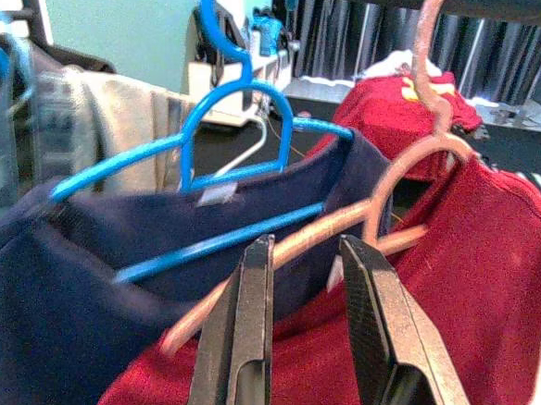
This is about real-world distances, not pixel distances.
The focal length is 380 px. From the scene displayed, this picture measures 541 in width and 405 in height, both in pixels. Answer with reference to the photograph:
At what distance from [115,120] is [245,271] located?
0.199 m

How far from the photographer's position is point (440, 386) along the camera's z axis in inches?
2.49

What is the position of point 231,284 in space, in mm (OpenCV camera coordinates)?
(-9, 18, 84)

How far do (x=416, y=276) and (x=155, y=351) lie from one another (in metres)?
0.145

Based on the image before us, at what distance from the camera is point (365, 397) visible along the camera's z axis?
7.7 centimetres

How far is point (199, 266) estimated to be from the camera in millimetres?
230

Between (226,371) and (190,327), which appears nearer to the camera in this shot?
(226,371)

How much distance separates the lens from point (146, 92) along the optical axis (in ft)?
0.872

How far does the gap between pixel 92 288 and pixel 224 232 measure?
81 millimetres

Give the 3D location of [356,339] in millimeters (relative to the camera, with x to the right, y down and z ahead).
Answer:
(20, 31, 85)

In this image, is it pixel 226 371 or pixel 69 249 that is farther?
pixel 69 249

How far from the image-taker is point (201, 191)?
22.3 centimetres

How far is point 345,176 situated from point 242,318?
0.190 meters

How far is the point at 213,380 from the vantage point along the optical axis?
65mm

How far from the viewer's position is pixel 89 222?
19.6cm

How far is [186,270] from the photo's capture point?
0.745ft

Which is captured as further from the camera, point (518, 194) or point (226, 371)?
point (518, 194)

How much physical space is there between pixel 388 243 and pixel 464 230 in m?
0.040

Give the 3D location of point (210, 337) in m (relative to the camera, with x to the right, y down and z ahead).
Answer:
(-0.012, 0.026, 0.073)

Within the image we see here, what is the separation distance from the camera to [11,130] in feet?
0.677

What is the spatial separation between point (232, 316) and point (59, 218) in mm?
153
